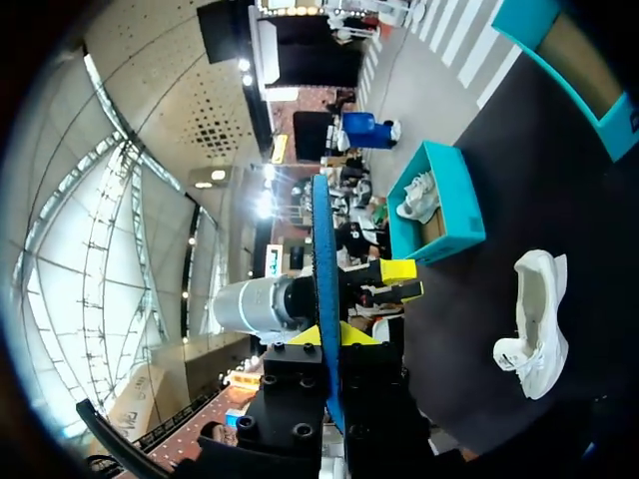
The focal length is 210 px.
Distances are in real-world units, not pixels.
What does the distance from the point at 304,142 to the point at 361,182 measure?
305.7cm

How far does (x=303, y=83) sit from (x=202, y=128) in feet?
11.769

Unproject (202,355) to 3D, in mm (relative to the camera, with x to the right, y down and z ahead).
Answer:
(-3788, 3181, 4582)

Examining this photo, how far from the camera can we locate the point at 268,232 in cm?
726.5

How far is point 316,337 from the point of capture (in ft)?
0.327

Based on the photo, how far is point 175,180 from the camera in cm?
441.5

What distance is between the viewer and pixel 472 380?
1.331 feet

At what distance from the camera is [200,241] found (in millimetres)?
5532

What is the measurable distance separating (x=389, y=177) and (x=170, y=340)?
6208mm

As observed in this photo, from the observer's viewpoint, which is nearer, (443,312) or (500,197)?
(500,197)

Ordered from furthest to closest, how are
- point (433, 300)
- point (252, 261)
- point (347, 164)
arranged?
point (252, 261) → point (347, 164) → point (433, 300)

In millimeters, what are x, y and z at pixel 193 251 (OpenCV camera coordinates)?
(-4138, 191, 5214)

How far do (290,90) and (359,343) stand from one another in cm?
775.8

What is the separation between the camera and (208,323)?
5.378 m

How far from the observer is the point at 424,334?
733 mm

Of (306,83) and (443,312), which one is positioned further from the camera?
(306,83)

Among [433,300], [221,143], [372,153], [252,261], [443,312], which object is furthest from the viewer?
[252,261]

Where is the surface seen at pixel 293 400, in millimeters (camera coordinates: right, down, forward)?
(-15, 58, 62)

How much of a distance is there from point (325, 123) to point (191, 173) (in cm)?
464.0

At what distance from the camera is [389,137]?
283.6 cm

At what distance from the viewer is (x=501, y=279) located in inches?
15.00

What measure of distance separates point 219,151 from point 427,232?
7.540m
